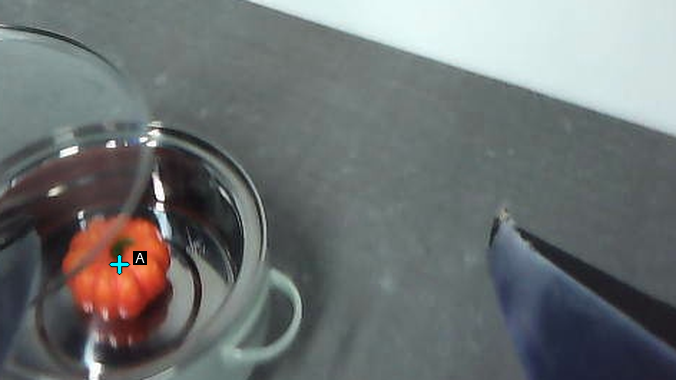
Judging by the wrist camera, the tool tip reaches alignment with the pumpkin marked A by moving down.
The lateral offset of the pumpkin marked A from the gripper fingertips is 0.111 metres left.
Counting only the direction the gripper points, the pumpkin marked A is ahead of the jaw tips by 0.301 metres.
